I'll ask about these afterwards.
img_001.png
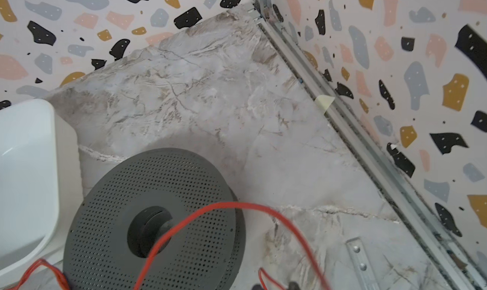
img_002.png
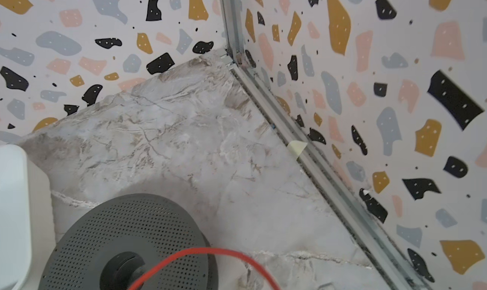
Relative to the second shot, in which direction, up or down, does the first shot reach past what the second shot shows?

Down.

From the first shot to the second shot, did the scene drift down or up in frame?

Down.

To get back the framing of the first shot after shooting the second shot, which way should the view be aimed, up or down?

Down.

